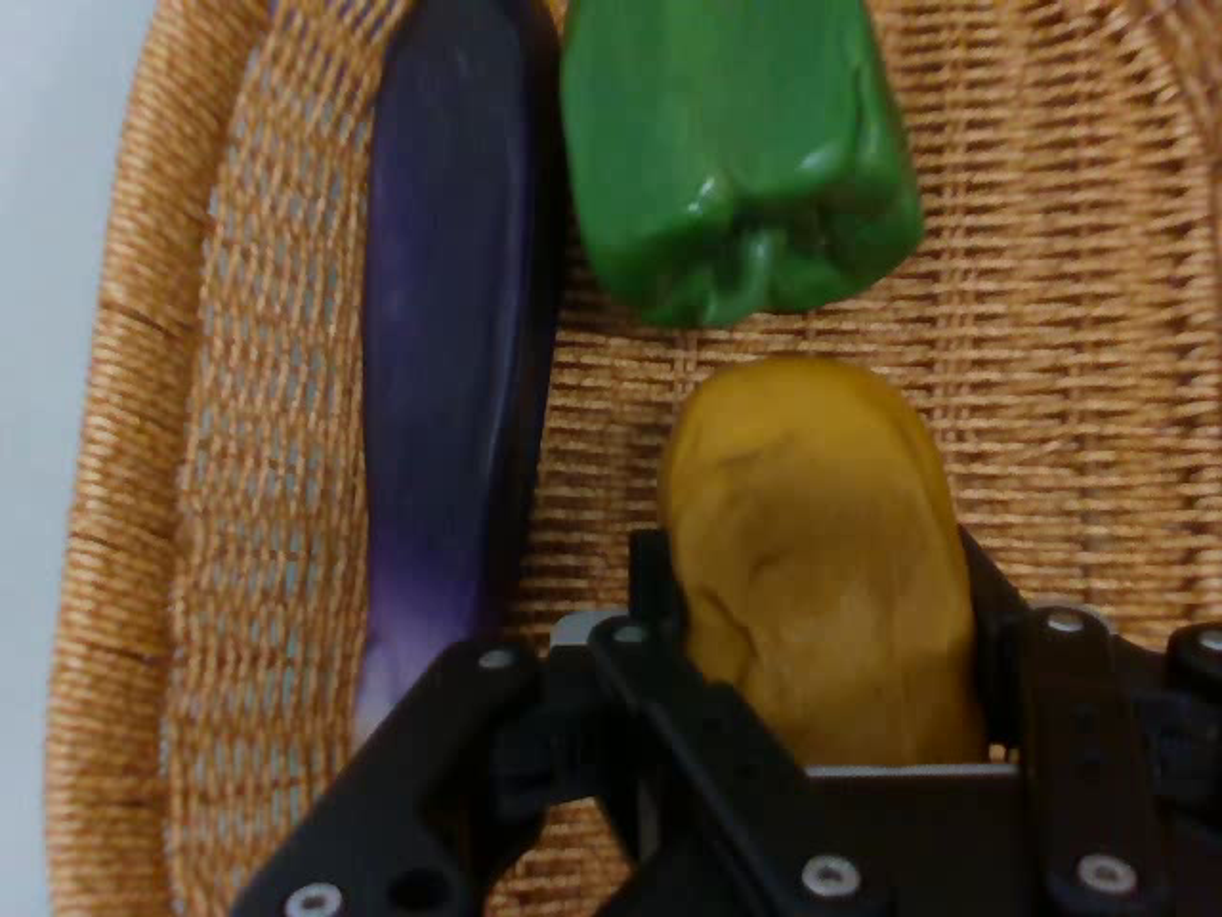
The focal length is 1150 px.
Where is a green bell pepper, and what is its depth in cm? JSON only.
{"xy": [736, 153], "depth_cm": 20.4}
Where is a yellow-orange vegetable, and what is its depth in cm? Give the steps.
Position in the image: (818, 553)
Edges: (685, 597), (962, 542)
Size in the image = sqrt((962 - 685)^2 + (597 - 542)^2) = 282 px
Real size ≈ 4.2 cm
Depth = focal length * real size / size in the image = 1150 * 4.2 / 282 = 17.1 cm
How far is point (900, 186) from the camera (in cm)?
21.1
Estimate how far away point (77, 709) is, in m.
0.215
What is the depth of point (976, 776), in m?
0.119
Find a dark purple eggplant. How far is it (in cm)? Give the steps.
Position in the image: (459, 365)
Edges: (365, 368), (549, 375)
Size in the image = sqrt((549 - 365)^2 + (375 - 368)^2) = 184 px
Real size ≈ 3.9 cm
Depth = focal length * real size / size in the image = 1150 * 3.9 / 184 = 24.4 cm
